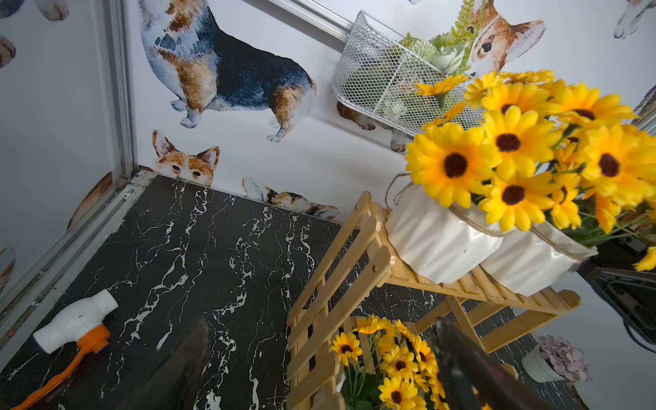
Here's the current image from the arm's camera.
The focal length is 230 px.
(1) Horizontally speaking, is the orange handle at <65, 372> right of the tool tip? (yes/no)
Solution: no
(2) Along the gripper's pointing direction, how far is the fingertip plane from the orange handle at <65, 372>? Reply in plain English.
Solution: Close to 8.7 centimeters.
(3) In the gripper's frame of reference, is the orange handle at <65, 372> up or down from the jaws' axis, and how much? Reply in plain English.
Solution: Moving 19.4 centimeters down aligns it.
